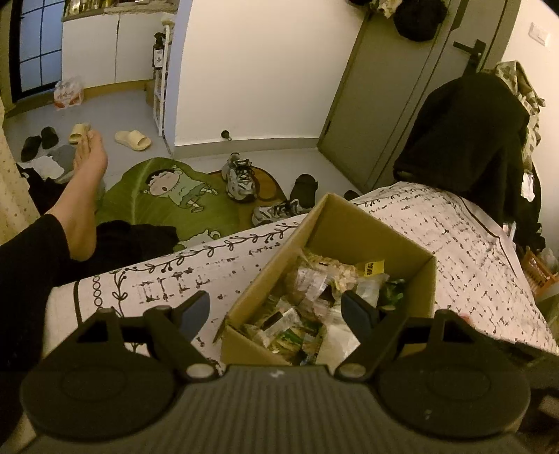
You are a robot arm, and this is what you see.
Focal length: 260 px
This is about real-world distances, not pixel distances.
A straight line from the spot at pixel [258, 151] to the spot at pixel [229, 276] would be one hundred twenty-three centimetres long.
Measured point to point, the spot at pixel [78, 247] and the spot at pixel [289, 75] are one hundred twenty-three centimetres apart.
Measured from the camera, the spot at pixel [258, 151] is one hundred forty-one centimetres away.
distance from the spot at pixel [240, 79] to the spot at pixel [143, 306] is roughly one hundred fourteen centimetres
